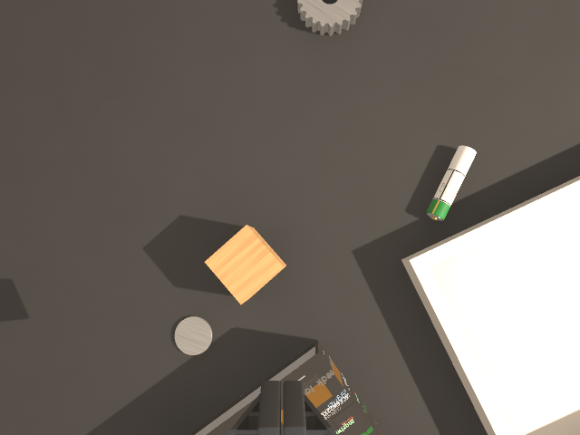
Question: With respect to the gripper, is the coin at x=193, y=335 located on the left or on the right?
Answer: left

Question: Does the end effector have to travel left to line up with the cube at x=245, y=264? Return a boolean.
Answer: True

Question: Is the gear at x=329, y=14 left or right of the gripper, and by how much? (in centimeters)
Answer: 3 to the right

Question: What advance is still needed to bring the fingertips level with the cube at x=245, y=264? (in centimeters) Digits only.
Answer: 9

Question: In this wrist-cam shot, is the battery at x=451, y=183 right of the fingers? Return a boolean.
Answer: True

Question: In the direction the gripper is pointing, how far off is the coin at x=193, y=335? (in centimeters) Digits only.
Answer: 10

